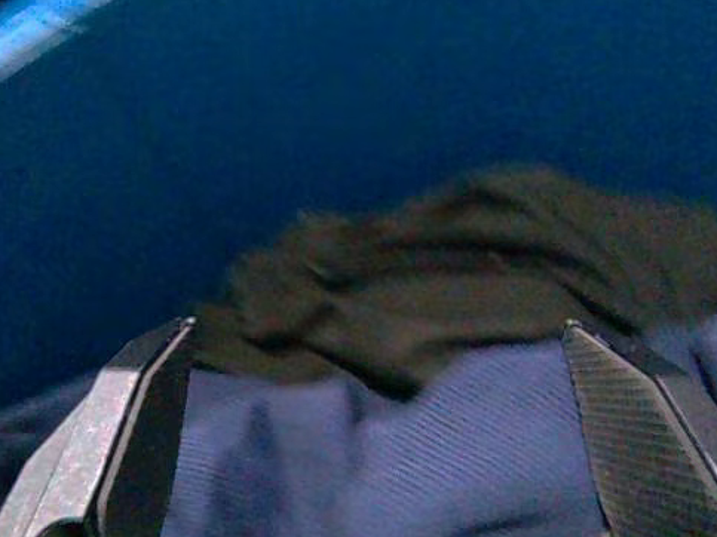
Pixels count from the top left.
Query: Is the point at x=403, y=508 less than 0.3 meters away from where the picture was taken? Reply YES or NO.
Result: YES
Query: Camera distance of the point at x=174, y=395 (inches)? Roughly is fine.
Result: 4 inches
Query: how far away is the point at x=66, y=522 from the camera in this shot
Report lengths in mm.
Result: 64 millimeters
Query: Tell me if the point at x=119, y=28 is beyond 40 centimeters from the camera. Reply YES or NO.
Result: NO
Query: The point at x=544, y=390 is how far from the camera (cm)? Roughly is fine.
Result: 12 centimeters
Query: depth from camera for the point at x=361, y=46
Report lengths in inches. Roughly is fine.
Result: 9 inches
